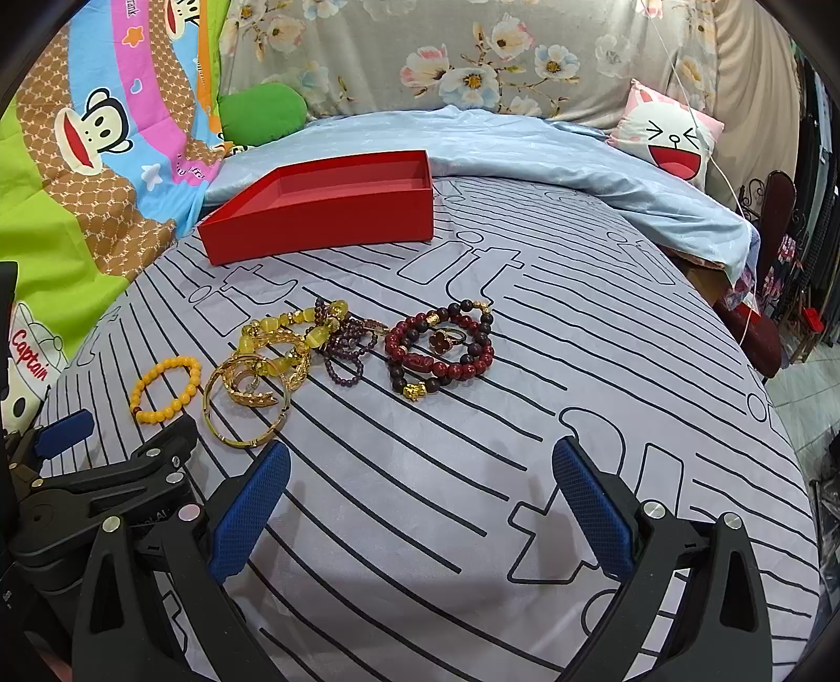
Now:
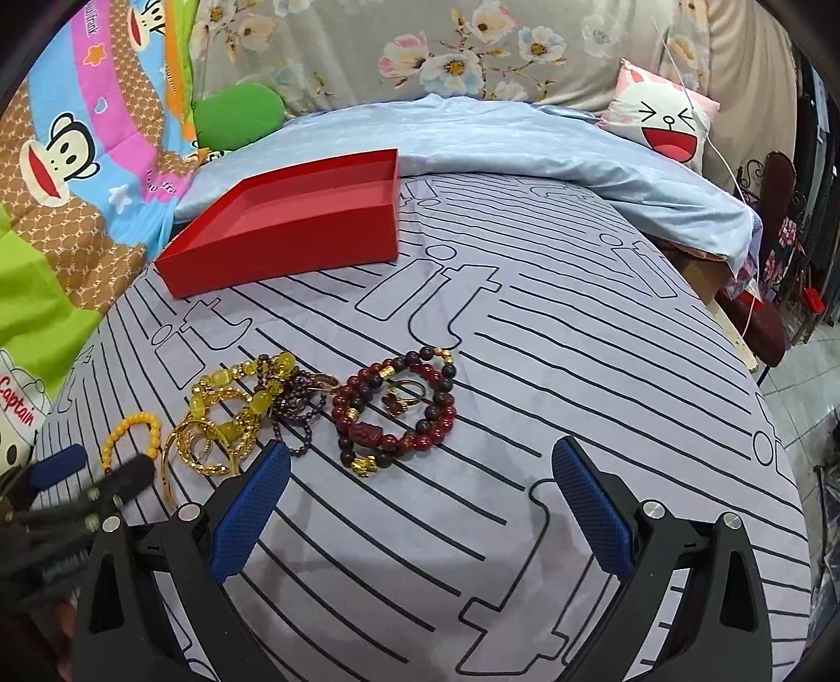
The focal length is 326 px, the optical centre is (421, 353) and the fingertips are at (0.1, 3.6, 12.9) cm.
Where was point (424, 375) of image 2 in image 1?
[463, 325]
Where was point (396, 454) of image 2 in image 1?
[443, 382]
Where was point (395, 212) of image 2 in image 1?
[434, 198]
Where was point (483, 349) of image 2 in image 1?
[512, 308]
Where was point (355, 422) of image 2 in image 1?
[408, 353]
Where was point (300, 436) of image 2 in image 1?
[351, 370]
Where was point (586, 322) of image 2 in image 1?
[597, 296]
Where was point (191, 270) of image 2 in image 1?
[233, 238]
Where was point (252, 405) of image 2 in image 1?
[307, 341]
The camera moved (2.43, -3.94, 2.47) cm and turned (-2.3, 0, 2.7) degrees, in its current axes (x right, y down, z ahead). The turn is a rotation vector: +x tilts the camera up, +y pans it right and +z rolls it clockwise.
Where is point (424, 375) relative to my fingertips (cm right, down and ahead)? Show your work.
In image 1: (463, 325)
Lens distortion: small
Corrected for the turn = (463, 325) rotated by (2.3, 0, -2.7) degrees = (462, 310)
Disparity in y = 310 − 375 = -65 px
Pixels from centre = 310 − 353 = -43 px
Depth = (focal length × move down − pixels from centre × move ahead) ÷ disparity = (326 × (-3.94) − (-43) × 2.47) ÷ (-65) = (-1284.44 − (-106.21)) ÷ (-65) = -1178.23 ÷ (-65) = 18.1 cm
Right of the camera = (x − centre x) × depth ÷ focal length = (424 − 421) × 18.1 ÷ 326 = 0.2 cm
Down from the camera = (y − centre y) × depth ÷ focal length = (375 − 353) × 18.1 ÷ 326 = 1.2 cm
Offset = (right, down, depth) − fingertips = (0.2, 1.2, 18.1) − (0.1, 3.6, 12.9) = (0.1, -2.4, 5.2) cm
If I closed now, would that point be between the fingertips? no
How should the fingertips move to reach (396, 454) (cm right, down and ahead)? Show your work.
In image 1: (443, 382)
Lens distortion: small
Corrected for the turn = (443, 382) rotated by (2.3, 0, -2.7) degrees = (444, 368)
Disparity in y = 368 − 454 = -86 px
Pixels from centre = 368 − 353 = 15 px
Depth = (focal length × move down − pixels from centre × move ahead) ÷ disparity = (326 × (-3.94) − 15 × 2.47) ÷ (-86) = (-1284.44 − 37.05) ÷ (-86) = -1321.49 ÷ (-86) = 15.4 cm
Right of the camera ≈ -1.2 cm
Down from the camera ≈ 4.9 cm
Offset = (right, down, depth) − fingertips = (-1.2, 4.9, 15.4) − (0.1, 3.6, 12.9) = (-1.3, 1.3, 2.5) cm
If I closed now, would that point be between the fingertips? no
